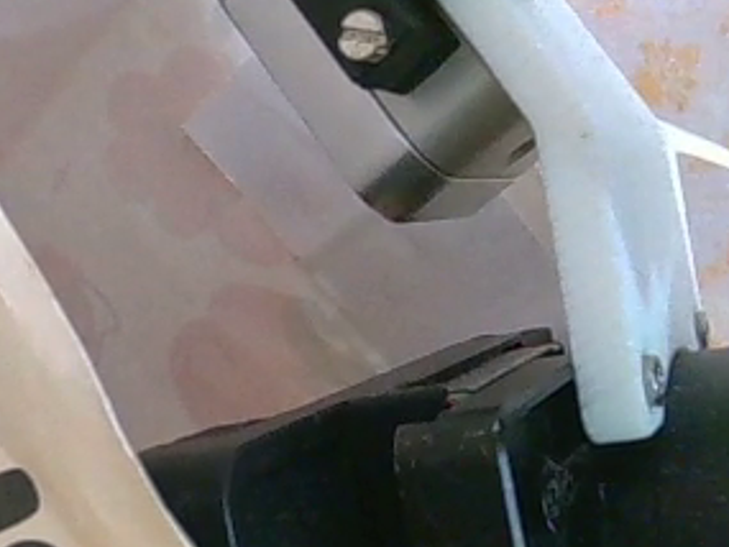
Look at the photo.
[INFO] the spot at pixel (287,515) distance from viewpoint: 7.9 centimetres
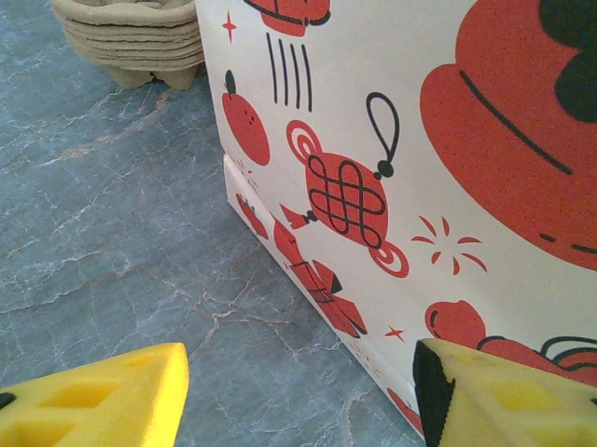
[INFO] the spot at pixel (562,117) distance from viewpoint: 6.7 centimetres
